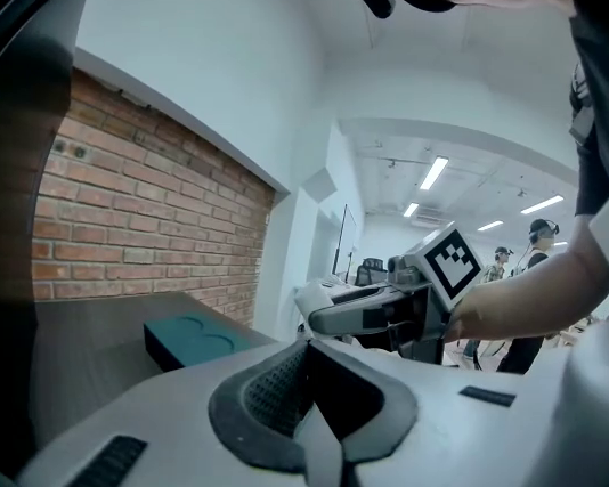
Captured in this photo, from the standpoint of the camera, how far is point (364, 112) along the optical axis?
117.1 centimetres

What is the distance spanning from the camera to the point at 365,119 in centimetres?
118.6

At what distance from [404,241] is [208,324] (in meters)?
4.860

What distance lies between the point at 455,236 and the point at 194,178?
0.869 meters

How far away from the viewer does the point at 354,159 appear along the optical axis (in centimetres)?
300.8

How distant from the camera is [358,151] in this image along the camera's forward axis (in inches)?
116.20

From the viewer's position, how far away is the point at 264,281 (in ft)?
3.872

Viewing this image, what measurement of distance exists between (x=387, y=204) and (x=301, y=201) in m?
4.044

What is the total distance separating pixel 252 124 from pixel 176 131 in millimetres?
354

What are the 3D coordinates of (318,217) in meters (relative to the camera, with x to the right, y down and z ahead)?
(0.155, -0.288, 1.870)

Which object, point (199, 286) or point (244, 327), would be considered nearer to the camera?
point (244, 327)

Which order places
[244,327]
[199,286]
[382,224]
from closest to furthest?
[244,327] < [199,286] < [382,224]

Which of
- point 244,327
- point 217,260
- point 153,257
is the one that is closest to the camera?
point 244,327

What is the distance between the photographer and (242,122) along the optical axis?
26.96 inches

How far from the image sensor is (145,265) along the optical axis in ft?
1.679

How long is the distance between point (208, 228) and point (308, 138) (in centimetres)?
94.7

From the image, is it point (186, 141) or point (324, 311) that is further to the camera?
point (186, 141)

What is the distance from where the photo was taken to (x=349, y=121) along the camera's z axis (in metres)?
1.254

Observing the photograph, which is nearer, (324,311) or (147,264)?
(324,311)

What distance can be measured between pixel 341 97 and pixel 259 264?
61.59 inches

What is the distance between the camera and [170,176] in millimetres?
565

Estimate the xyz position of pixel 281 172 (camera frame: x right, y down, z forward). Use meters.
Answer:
(-0.146, -0.445, 1.042)

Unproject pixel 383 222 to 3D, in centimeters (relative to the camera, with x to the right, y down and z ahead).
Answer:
(215.3, -57.9, 444.6)
